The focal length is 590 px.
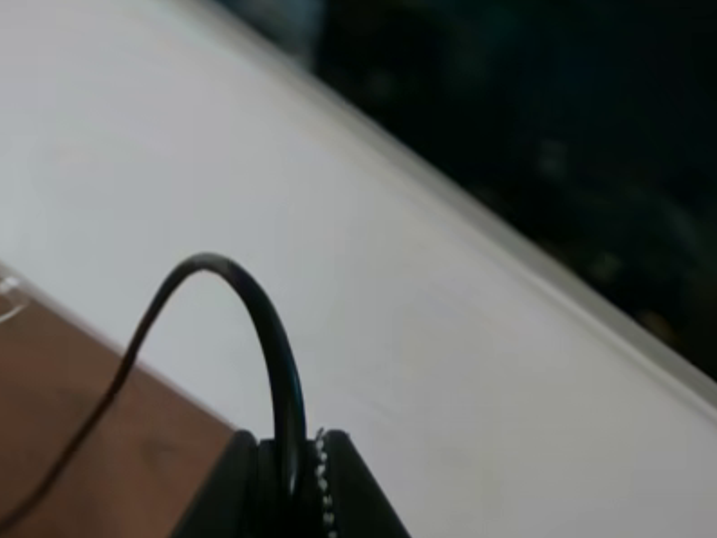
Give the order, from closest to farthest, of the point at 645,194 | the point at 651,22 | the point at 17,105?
the point at 17,105 → the point at 651,22 → the point at 645,194

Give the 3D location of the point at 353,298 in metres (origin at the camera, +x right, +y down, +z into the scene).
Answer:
(-0.008, 0.031, 0.620)

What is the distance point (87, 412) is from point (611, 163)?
60.2cm

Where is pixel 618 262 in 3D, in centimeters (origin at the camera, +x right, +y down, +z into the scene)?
(27.9, -0.7, 67.1)

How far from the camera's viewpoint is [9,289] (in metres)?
0.620

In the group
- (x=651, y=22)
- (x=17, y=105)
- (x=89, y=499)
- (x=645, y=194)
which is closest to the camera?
(x=89, y=499)

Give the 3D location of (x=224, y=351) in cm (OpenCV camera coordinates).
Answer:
(-15.2, 9.3, 65.3)

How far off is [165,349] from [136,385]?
5.1 centimetres

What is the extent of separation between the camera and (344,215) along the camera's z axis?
0.586m

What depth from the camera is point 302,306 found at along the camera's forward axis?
62.7 centimetres

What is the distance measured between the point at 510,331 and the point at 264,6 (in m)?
0.422

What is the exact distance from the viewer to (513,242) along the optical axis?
1.989 feet

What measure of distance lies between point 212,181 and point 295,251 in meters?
0.111

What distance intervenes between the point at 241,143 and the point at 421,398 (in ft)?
1.104

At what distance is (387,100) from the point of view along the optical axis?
0.639m

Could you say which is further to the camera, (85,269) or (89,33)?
(85,269)

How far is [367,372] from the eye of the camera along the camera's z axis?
65.4cm

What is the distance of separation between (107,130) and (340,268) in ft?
0.900

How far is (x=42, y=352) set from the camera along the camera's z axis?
1.937ft

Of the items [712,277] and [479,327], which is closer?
[479,327]

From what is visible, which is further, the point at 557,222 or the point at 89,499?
the point at 557,222

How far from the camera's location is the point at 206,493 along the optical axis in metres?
0.071

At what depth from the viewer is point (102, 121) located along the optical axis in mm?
561
